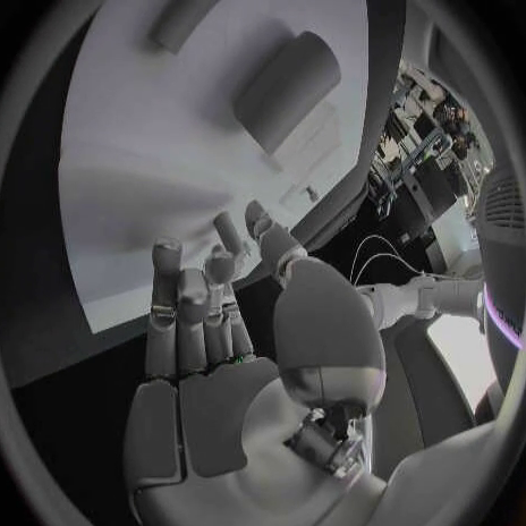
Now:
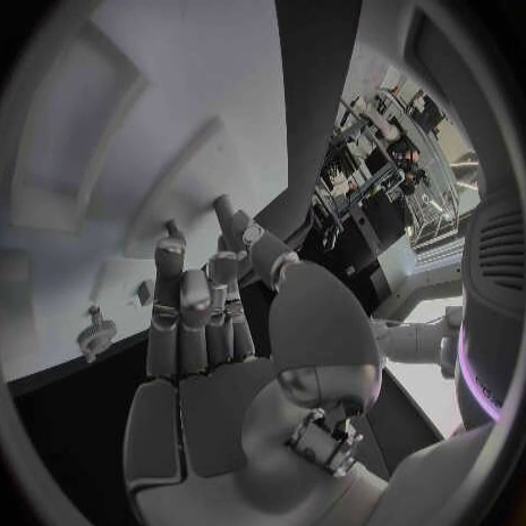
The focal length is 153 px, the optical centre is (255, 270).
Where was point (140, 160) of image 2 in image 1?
[312, 157]
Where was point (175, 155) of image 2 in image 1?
[322, 156]
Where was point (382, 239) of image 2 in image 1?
[435, 207]
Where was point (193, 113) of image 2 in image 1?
[332, 139]
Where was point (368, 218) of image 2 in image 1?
[421, 185]
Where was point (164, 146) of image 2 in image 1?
[321, 152]
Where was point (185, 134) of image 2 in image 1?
[328, 147]
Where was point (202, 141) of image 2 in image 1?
[332, 149]
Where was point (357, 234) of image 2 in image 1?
[411, 200]
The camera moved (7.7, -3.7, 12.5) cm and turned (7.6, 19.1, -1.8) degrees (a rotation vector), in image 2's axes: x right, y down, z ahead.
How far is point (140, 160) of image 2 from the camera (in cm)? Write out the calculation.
In image 1: (312, 157)
Lens distortion: too large to triangulate
Depth by eye ≈ 6.1 cm
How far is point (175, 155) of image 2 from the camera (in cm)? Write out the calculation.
In image 1: (322, 156)
Lens distortion: too large to triangulate
Depth by eye ≈ 7.6 cm
